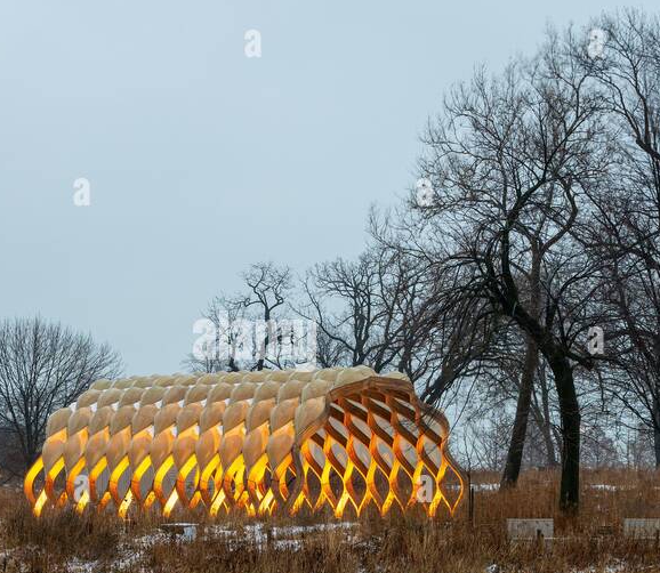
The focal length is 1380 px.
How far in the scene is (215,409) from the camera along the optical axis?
1048 inches

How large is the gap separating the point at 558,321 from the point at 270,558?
1117 centimetres

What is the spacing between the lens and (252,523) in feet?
69.3

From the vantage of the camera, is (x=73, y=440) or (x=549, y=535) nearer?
(x=549, y=535)

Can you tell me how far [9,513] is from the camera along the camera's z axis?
22593mm

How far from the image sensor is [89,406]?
27885 millimetres

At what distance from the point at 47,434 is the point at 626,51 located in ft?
54.0

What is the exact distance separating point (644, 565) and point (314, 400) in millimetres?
9961

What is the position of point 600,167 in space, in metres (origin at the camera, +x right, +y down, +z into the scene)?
(5.51, -2.41, 28.82)

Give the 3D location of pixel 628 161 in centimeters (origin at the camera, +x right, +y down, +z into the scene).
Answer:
(717, -298, 3397)

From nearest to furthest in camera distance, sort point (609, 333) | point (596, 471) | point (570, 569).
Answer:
point (570, 569)
point (609, 333)
point (596, 471)

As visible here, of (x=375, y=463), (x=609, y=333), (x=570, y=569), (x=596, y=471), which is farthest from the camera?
(x=596, y=471)

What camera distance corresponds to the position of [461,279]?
2516cm

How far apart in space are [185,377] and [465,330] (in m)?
7.31

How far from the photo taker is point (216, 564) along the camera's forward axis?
1670cm

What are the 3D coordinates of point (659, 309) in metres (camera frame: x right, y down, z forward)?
(6.36, 0.47, 27.12)

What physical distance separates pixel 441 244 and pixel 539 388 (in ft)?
103

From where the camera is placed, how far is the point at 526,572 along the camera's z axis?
1637 cm

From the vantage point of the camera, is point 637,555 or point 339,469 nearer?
point 637,555

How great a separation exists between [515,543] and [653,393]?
14.4m

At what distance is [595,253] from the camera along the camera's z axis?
2704 cm

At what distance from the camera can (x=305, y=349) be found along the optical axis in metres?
65.1

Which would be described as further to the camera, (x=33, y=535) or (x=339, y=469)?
(x=339, y=469)
